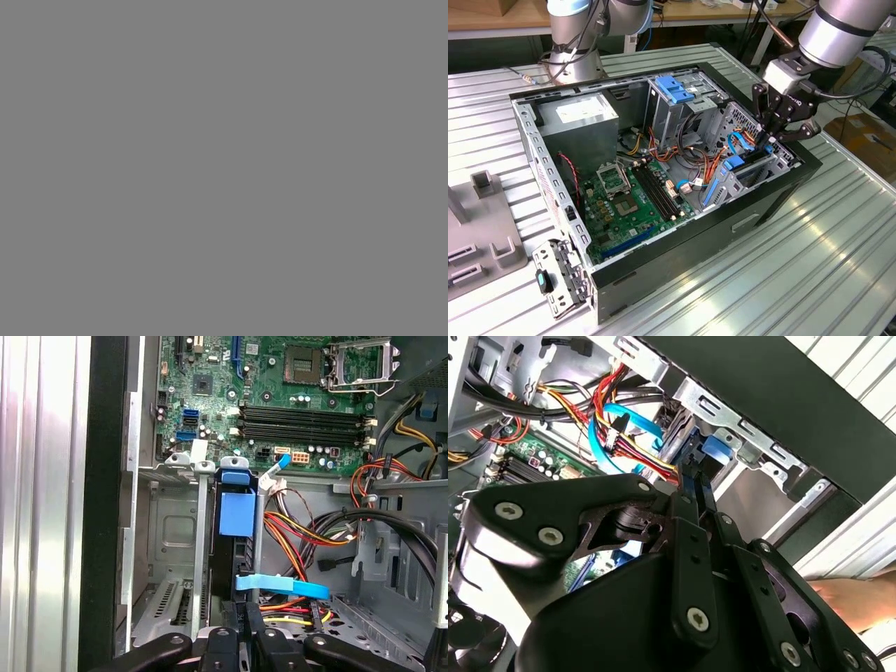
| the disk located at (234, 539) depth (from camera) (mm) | 174 |
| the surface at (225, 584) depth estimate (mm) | 175 |
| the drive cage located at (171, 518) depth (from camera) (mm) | 322 |
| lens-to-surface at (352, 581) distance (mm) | 337 |
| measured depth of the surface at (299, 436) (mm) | 306 |
